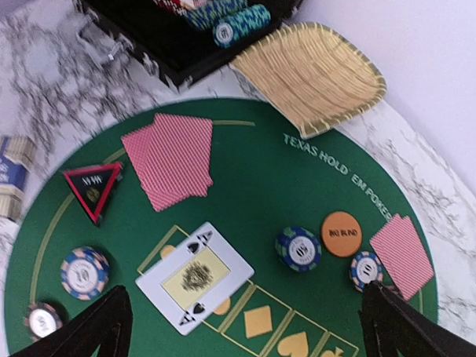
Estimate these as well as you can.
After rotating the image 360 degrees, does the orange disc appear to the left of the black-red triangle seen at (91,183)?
No

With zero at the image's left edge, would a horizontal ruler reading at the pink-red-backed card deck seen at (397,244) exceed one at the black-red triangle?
Yes

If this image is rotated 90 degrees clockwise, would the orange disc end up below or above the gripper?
Below

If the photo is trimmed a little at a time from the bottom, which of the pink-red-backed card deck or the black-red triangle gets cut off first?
The pink-red-backed card deck

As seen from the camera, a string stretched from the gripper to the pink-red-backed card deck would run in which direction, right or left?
Right

